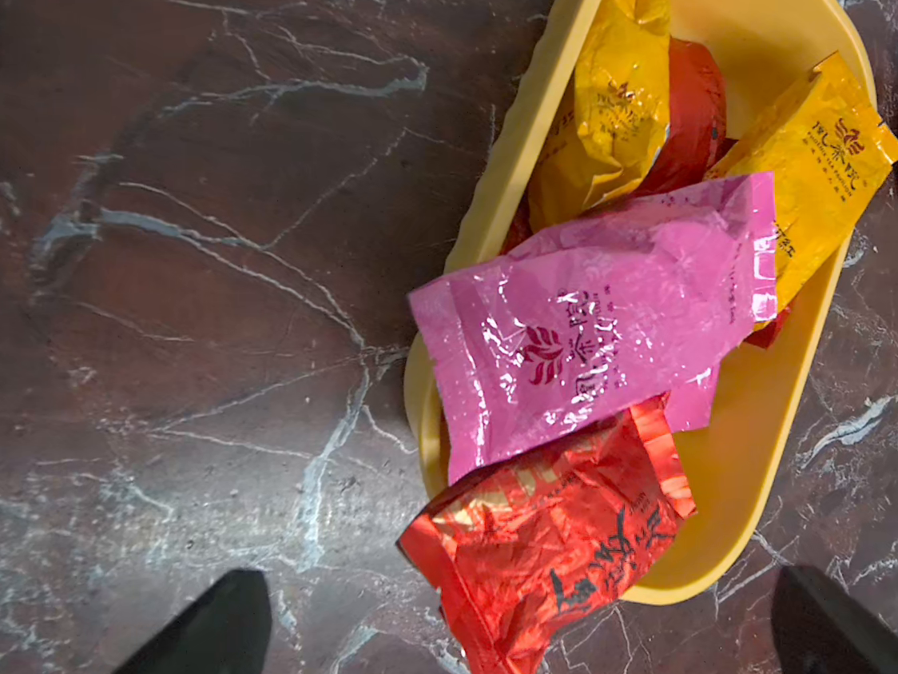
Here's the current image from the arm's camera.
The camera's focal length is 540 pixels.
Please give the three-axis offset from the jaws to the pink tea bag located at (591,324). A rough figure will do. -> right 2 centimeters, then up 1 centimeter, then forward 7 centimeters
How far in front of the end effector tip, along its axis, is the overhanging red tea bag located at (542,548)? A rough figure will do. -> 4 centimeters
